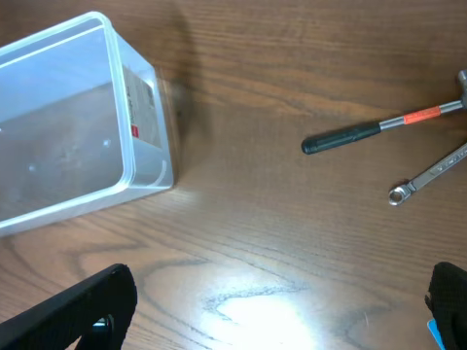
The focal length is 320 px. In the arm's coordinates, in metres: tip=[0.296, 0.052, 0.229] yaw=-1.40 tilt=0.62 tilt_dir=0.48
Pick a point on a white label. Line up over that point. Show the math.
White label: at (144, 120)
Where the gripper would land: (326, 243)
Gap right in the picture ≈ -0.178 m
Gap up in the picture ≈ 0.122 m
Picture right, in the arm's axes = (cos(yaw), sin(yaw)) = (cos(-1.40), sin(-1.40)) = (0.170, -0.985)
Picture up, in the arm's axes = (-sin(yaw), cos(yaw)) = (0.985, 0.170)
Move = gap right · picture right + gap up · picture up = -0.178 · (0.170, -0.985) + 0.122 · (0.985, 0.170) = (0.090, 0.196) m
Target = tip + move = (0.296, 0.052) + (0.090, 0.196) = (0.386, 0.248) m
Distance to move = √(0.090² + 0.196²) = 0.216 m
Lined up already (within 0.02 m)? 0.216 ≥ 0.02, so no
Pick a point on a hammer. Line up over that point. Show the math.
Hammer: at (316, 144)
Where the gripper would land: (326, 243)
Gap right in the picture ≈ -0.009 m
Gap up in the picture ≈ 0.103 m
Picture right, in the arm's axes = (cos(yaw), sin(yaw)) = (cos(-1.40), sin(-1.40)) = (0.170, -0.985)
Picture up, in the arm's axes = (-sin(yaw), cos(yaw)) = (0.985, 0.170)
Move = gap right · picture right + gap up · picture up = -0.009 · (0.170, -0.985) + 0.103 · (0.985, 0.170) = (0.100, 0.026) m
Target = tip + move = (0.296, 0.052) + (0.100, 0.026) = (0.396, 0.078) m
Distance to move = √(0.100² + 0.026²) = 0.103 m
Lined up already (within 0.02 m)? 0.103 ≥ 0.02, so no
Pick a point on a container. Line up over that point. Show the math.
Container: at (68, 142)
Where the gripper would land: (326, 243)
Gap right in the picture ≈ -0.336 m
Gap up in the picture ≈ 0.123 m
Picture right, in the arm's axes = (cos(yaw), sin(yaw)) = (cos(-1.40), sin(-1.40)) = (0.170, -0.985)
Picture up, in the arm's axes = (-sin(yaw), cos(yaw)) = (0.985, 0.170)
Move = gap right · picture right + gap up · picture up = -0.336 · (0.170, -0.985) + 0.123 · (0.985, 0.170) = (0.064, 0.352) m
Target = tip + move = (0.296, 0.052) + (0.064, 0.352) = (0.360, 0.404) m
Distance to move = √(0.064² + 0.352²) = 0.358 m
Lined up already (within 0.02 m)? 0.358 ≥ 0.02, so no
